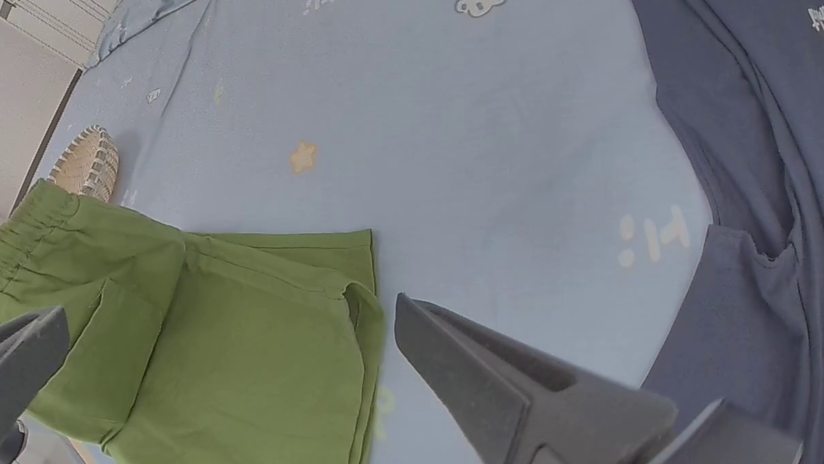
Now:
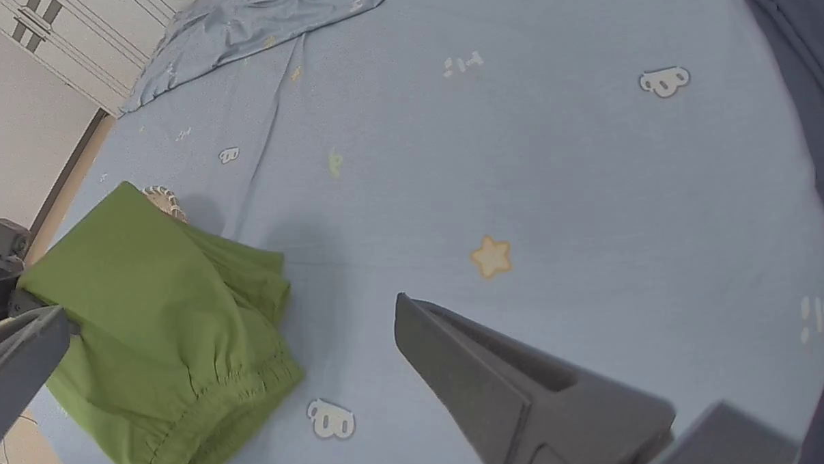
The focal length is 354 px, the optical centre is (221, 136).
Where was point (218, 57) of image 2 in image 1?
[156, 11]
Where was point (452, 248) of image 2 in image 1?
[279, 151]
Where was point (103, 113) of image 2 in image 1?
[79, 68]
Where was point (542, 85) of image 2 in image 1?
[372, 15]
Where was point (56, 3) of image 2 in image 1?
out of view
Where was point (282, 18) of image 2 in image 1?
out of view
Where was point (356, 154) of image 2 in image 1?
[232, 84]
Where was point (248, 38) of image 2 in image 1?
out of view
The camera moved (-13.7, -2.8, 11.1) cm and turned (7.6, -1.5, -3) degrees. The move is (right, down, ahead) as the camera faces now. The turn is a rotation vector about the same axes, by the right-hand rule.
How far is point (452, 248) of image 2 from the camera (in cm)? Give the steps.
Match in image 1: (279, 151)
Lens distortion: too large to triangulate
Depth by eye: about 27.8 cm
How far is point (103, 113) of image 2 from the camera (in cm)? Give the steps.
Match in image 1: (79, 68)
Lens distortion: small
Without the rotation = (79, 68) rotated by (-7.6, 1.5, 3) degrees = (94, 109)
Shift in x = 94 - 103 = -9 px, too small to triangulate
Depth by eye: about 370.7 cm
